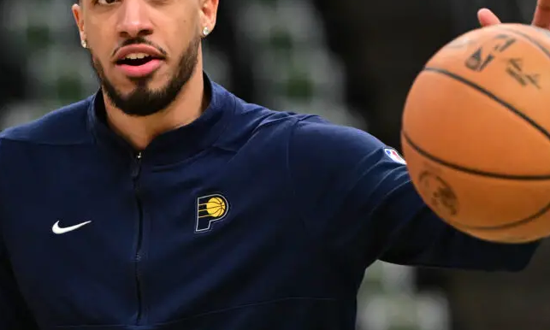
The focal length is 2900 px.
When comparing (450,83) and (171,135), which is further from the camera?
(171,135)

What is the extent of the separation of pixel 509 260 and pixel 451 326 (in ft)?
35.5

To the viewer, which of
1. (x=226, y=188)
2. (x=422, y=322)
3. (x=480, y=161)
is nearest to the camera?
(x=480, y=161)

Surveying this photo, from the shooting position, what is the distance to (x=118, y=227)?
5787mm

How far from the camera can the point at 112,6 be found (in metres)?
5.71

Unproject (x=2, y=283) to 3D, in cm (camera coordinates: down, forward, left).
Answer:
(25, 605, 57)

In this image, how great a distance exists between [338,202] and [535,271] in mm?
13287

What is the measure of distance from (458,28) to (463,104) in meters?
17.5

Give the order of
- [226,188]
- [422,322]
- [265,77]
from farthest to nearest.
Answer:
1. [265,77]
2. [422,322]
3. [226,188]

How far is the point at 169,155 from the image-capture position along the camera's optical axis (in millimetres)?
5852

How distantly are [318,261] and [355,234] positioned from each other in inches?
4.5

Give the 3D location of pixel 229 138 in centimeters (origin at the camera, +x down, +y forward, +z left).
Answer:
(-5, 588, 9)

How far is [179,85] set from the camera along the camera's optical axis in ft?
18.9

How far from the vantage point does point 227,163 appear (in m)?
5.83

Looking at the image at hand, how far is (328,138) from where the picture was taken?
18.7ft

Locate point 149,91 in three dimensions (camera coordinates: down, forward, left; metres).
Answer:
(-0.14, 5.69, 0.25)

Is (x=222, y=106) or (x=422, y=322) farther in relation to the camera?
(x=422, y=322)

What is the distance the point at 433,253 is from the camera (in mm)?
5312

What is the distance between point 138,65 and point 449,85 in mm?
936

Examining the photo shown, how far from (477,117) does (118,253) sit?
3.62 feet

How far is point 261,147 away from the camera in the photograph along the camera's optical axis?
5.81 metres

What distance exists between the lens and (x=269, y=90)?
19.8 m
